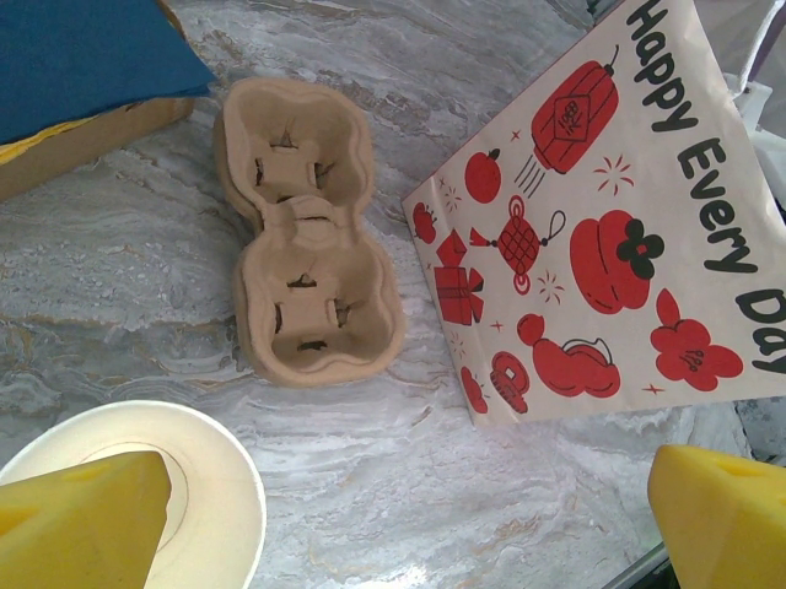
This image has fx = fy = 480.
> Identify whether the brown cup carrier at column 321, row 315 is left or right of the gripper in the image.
left
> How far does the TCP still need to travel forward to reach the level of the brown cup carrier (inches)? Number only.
9.4
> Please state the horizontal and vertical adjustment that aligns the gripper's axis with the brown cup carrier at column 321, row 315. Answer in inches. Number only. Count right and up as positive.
(-2.4, -3.6)
